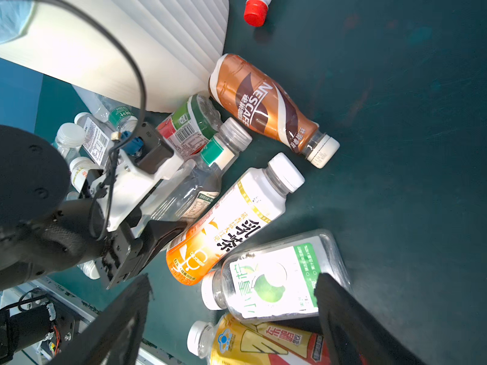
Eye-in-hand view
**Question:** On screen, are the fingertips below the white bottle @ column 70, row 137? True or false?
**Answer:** True

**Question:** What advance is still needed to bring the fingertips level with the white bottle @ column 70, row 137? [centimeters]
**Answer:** 30 cm

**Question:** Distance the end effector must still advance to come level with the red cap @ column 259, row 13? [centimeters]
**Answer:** 27 cm

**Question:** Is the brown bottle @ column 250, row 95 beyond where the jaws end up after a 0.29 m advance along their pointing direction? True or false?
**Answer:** False

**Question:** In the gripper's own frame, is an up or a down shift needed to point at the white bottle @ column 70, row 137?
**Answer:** Down

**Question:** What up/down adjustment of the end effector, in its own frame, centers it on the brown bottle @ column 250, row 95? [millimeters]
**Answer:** Up 53 mm

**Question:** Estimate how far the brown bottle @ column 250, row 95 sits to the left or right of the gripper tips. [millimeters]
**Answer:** Right 27 mm

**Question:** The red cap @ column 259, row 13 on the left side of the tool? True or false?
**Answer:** False

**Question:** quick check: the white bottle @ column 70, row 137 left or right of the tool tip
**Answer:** Left

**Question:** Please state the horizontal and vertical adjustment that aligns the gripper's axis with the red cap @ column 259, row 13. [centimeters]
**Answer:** Right 4 cm, then up 14 cm

